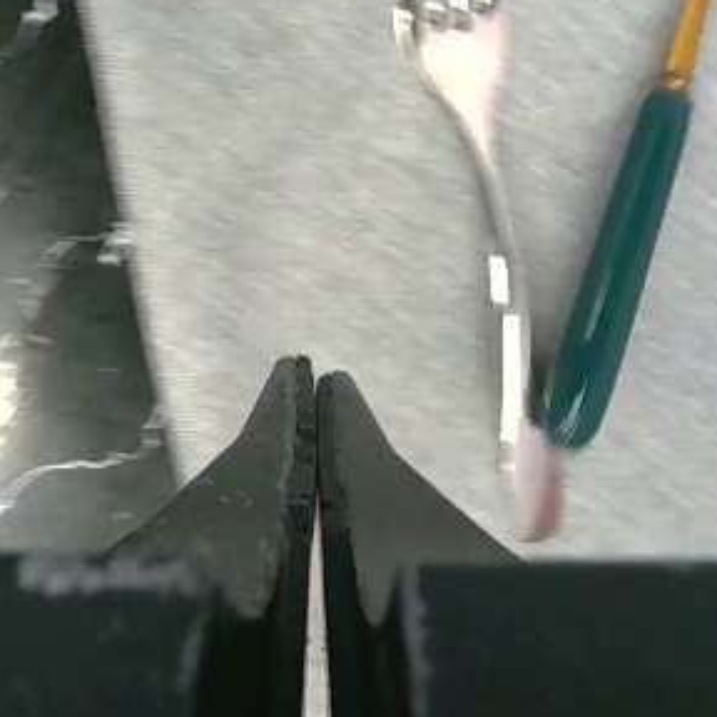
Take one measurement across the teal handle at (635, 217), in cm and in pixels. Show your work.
Physical size ≈ 8.7 cm
Opposite edges: (560, 443), (679, 88)
Size in pixels = sqrt((679 - 560)^2 + (443 - 88)^2) = 374 px
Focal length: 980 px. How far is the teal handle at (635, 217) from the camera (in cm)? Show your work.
Distance from the camera = focal length * physical size / size in pixels = 980 * 8.7 / 374 = 22.8 cm
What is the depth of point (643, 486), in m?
0.251
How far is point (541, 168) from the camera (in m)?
0.227
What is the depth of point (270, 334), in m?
0.221
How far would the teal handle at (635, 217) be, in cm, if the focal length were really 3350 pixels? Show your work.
Distance from the camera = focal length * physical size / size in pixels = 3350 * 8.7 / 374 = 77.9 cm
